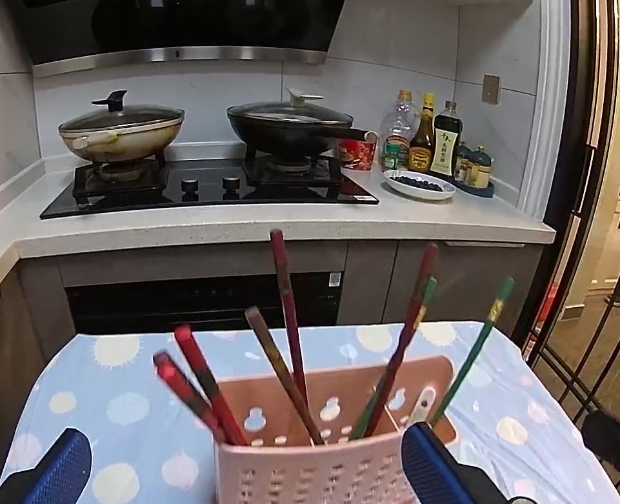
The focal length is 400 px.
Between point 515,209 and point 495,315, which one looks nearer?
point 495,315

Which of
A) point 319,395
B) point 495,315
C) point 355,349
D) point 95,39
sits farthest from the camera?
point 95,39

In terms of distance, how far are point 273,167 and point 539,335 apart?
36.94 inches

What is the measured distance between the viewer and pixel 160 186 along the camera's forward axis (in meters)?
0.891

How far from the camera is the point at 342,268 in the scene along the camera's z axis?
86.1 centimetres

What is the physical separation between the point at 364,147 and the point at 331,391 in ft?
3.384

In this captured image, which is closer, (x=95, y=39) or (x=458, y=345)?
(x=458, y=345)

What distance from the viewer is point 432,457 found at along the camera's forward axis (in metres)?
0.092

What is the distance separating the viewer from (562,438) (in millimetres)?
401

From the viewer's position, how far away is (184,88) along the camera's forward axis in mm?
1126

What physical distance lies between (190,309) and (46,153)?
79.6 centimetres

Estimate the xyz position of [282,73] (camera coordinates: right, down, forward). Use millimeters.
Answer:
(-69, -579, 1196)

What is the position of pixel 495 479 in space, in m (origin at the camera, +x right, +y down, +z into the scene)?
(0.211, 0.228, 0.343)

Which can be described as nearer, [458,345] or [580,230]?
[458,345]

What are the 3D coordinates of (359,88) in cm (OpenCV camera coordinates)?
(18.5, -56.3, 128.6)

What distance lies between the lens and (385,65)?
4.174ft

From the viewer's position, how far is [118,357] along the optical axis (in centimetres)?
43.1

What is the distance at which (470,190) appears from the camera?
1182 millimetres

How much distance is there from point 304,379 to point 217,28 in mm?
1069

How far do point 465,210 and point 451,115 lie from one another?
32.6cm

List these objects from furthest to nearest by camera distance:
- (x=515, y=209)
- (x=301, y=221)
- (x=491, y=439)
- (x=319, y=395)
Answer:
(x=515, y=209) > (x=301, y=221) > (x=491, y=439) > (x=319, y=395)

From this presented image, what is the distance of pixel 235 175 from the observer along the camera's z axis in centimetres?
101.9

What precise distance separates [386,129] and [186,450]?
122.9 cm
